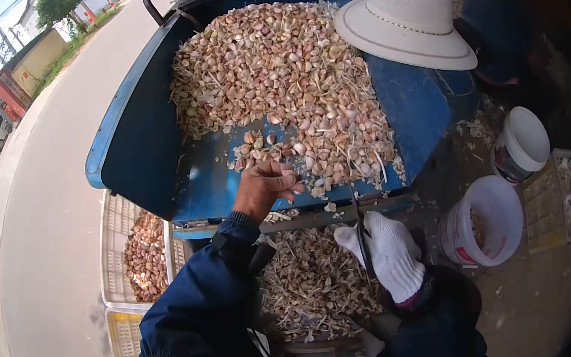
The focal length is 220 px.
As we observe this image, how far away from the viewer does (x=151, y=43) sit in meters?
0.59

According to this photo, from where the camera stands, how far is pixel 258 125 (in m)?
0.62

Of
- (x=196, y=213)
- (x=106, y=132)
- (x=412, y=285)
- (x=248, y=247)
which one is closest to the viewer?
(x=412, y=285)

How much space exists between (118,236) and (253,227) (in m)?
0.78

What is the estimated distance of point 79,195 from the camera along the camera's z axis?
3.515 feet

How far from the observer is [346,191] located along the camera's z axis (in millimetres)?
489

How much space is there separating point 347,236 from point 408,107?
300 mm

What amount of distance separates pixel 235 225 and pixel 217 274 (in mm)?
80

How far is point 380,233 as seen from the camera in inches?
10.71

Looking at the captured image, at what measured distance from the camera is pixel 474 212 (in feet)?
2.16

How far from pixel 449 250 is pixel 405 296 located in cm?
56.6

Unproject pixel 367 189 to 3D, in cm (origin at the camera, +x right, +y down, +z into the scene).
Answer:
(18.1, 2.5, 47.4)

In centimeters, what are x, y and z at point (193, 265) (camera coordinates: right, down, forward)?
(-13.8, 13.4, 30.5)

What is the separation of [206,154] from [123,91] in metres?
0.32

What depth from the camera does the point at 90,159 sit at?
371 mm

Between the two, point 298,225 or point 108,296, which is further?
point 108,296

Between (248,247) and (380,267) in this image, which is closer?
(380,267)

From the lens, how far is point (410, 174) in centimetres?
45.2

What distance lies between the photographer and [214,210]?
528 mm

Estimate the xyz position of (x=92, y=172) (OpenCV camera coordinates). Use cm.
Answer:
(-41.3, -0.8, 34.9)

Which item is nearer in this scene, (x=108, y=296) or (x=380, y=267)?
(x=380, y=267)

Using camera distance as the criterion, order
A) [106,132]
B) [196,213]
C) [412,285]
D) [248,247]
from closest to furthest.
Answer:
[412,285] → [248,247] → [106,132] → [196,213]

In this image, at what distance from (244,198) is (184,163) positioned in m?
0.38
